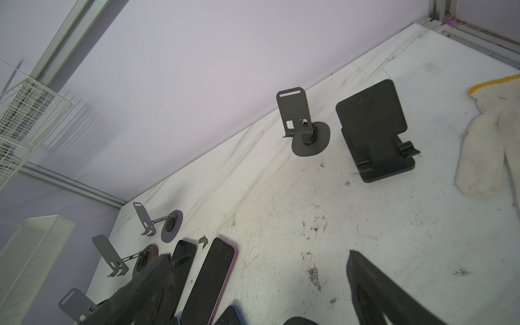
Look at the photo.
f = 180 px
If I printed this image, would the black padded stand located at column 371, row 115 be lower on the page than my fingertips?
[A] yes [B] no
[B] no
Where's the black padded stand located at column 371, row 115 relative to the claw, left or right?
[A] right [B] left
[A] right
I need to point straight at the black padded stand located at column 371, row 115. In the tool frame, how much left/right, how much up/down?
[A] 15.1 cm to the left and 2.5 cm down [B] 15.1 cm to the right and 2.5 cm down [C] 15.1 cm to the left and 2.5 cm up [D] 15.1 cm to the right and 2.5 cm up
[D] 15.1 cm to the right and 2.5 cm up
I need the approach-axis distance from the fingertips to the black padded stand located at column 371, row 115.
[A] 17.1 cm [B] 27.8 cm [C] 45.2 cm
[A] 17.1 cm
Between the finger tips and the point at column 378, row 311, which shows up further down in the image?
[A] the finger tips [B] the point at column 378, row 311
[B] the point at column 378, row 311
